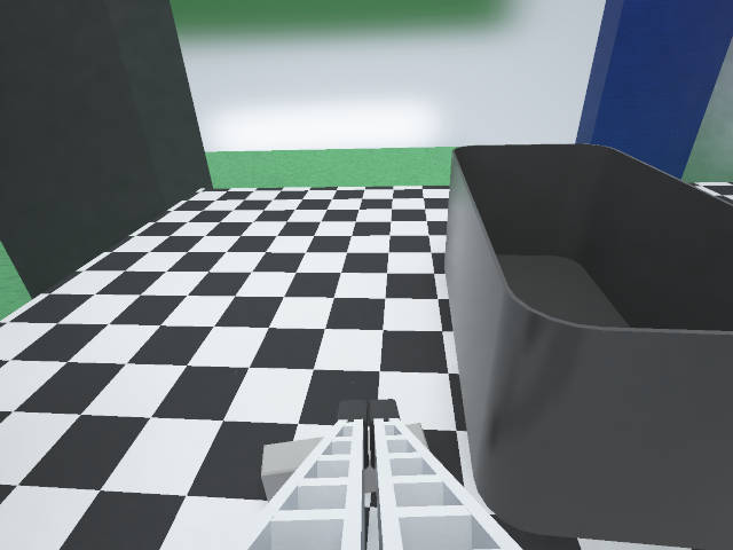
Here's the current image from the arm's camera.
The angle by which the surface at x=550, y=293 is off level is 0 deg.
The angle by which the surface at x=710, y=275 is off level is 90 deg.
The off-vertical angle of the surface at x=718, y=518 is 0 deg.
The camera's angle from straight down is 61 deg.
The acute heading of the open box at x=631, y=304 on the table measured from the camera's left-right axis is 84 deg.
